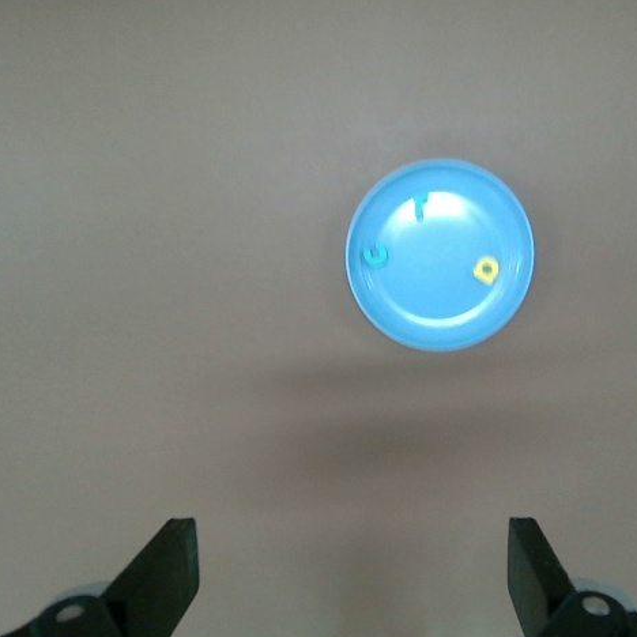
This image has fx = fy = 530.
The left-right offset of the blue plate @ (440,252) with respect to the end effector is 66 millimetres right.
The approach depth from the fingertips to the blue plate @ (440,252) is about 420 millimetres.
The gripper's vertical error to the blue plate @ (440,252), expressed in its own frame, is 110 millimetres up.
